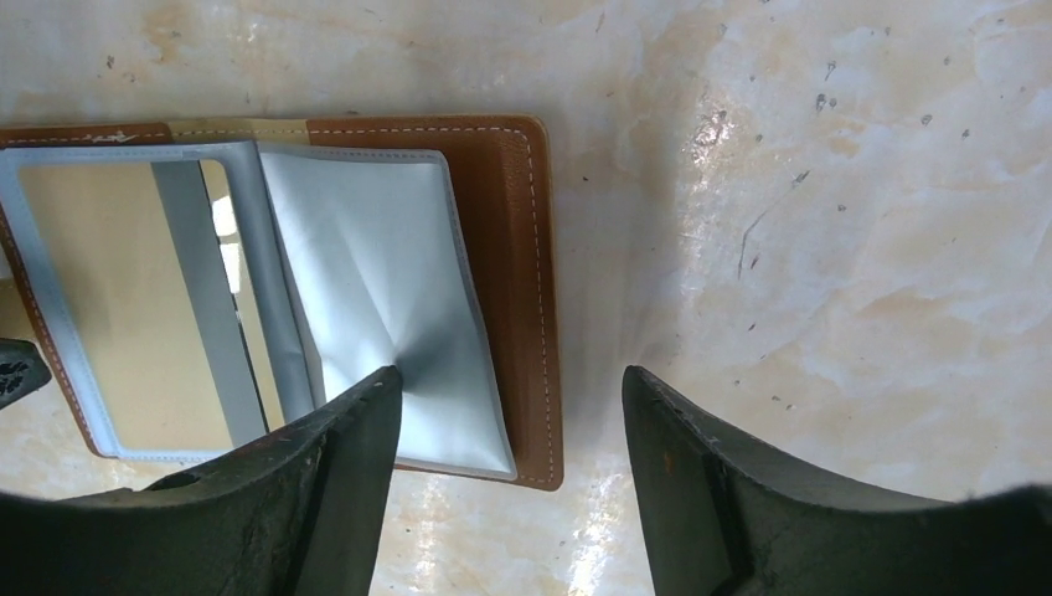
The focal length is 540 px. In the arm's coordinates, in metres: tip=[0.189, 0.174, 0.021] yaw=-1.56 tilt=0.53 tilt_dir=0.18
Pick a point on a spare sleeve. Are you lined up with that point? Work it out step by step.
Spare sleeve: pixel (371, 273)
Going straight down, the gripper lands at: (513, 370)
Gap right in the image ~ -0.037 m
Gap up in the image ~ 0.028 m
Image right, in the arm's axes = (cos(yaw), sin(yaw)) = (cos(-1.56), sin(-1.56)) = (0.011, -1.000)
Image up, in the arm's axes = (-sin(yaw), cos(yaw)) = (1.000, 0.011)
Move = gap right * image right + gap up * image up = -0.037 * (0.011, -1.000) + 0.028 * (1.000, 0.011) = (0.028, 0.037) m
Goal = tip + move = (0.189, 0.174) + (0.028, 0.037) = (0.217, 0.211) m
Distance to move = sqrt(0.028**2 + 0.037**2) = 0.046 m
Lined up (within 0.02 m)? 0.046 >= 0.02, so no
